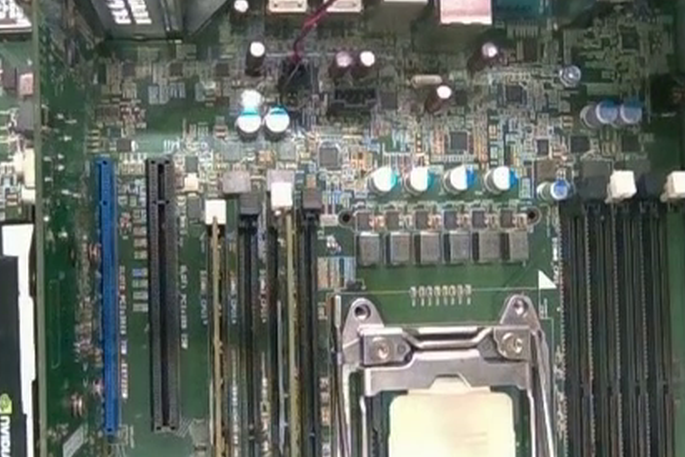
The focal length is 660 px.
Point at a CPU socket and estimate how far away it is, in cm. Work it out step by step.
Position in the image: (451, 441)
Edges: (340, 432), (553, 424)
Apparent size = √((553 - 340)² + (432 - 424)²) = 213 px
Actual size ≈ 7.4 cm
Depth = focal length × actual size / apparent size = 660 × 7.4 / 213 = 22.9 cm
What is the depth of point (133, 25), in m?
0.21
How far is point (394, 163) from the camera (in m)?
0.23
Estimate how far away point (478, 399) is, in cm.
22.3
